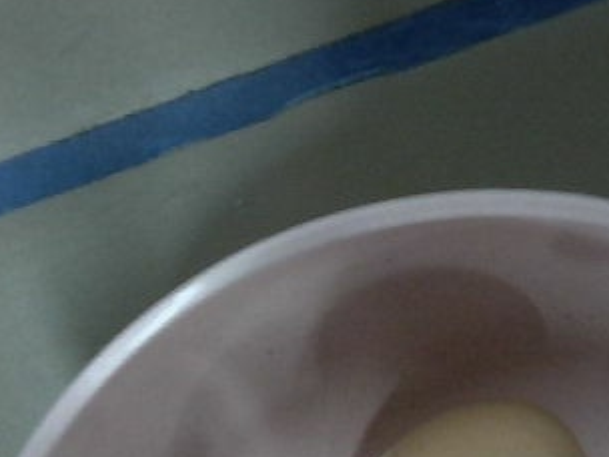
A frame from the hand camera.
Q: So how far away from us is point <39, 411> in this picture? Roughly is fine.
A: 20 cm.
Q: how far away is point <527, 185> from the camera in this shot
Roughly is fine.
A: Looks like 19 cm.
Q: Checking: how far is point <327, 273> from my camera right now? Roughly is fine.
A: Roughly 17 cm from the viewpoint.
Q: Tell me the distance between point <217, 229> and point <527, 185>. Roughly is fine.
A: About 6 cm, straight-line.
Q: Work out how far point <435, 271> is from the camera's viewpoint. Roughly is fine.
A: Around 17 cm.
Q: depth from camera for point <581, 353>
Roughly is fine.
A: 18 cm, roughly.
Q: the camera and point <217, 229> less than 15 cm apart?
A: no
